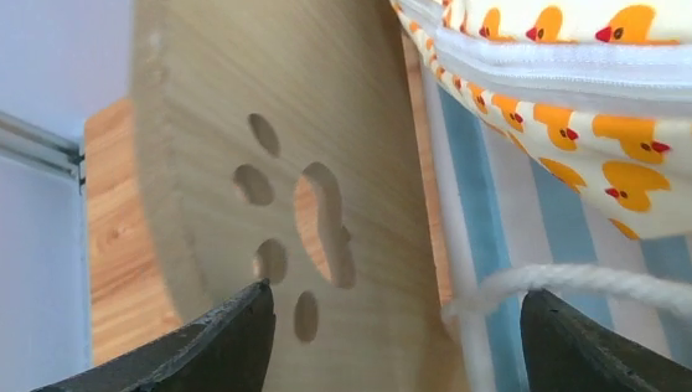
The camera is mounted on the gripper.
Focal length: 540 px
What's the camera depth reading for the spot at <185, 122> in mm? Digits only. 149
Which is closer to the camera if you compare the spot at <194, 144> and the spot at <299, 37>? spot at <194, 144>
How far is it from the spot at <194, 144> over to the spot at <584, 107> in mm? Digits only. 113
